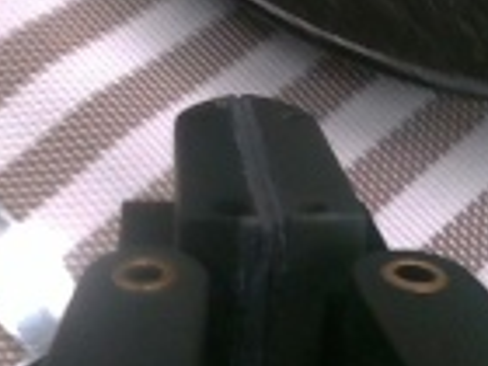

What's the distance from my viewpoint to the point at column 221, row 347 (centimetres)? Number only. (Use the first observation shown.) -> 8.8
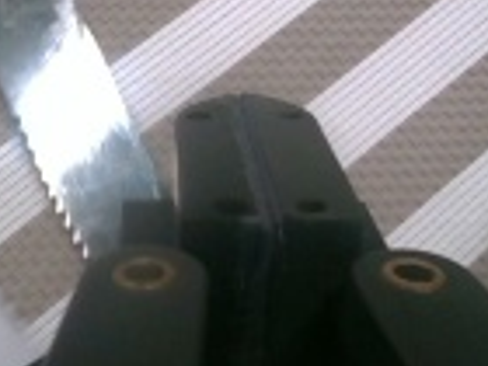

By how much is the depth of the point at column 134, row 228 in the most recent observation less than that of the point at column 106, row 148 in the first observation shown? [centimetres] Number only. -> 6.4
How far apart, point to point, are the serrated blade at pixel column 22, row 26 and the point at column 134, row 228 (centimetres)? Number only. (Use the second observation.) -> 4.0
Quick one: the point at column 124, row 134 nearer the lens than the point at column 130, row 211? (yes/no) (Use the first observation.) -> No
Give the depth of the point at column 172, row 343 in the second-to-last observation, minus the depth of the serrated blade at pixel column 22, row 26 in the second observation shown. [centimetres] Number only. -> -4.1
